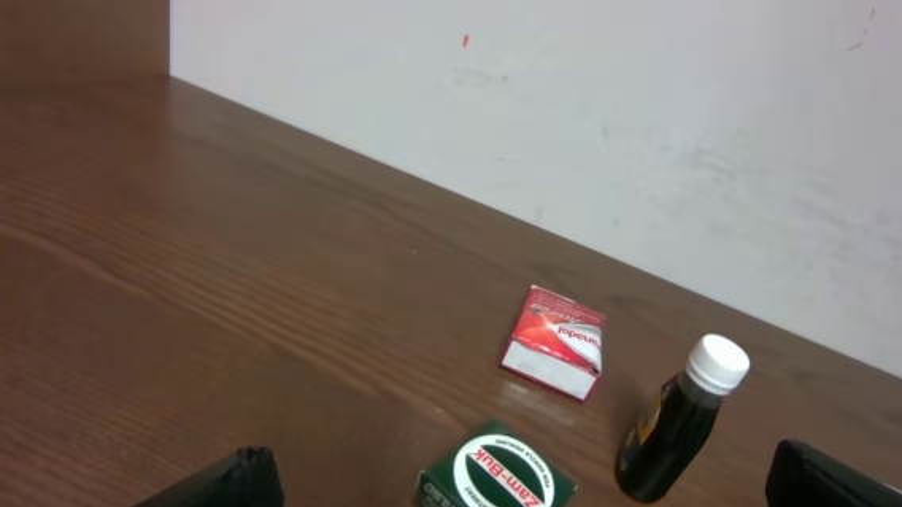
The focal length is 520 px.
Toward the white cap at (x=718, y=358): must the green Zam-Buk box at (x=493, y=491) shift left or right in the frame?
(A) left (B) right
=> (B)
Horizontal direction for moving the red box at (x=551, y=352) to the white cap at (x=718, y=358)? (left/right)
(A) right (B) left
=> (A)
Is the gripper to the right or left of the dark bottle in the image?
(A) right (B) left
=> (B)
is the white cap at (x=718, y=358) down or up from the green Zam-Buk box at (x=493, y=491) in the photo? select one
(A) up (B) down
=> (A)
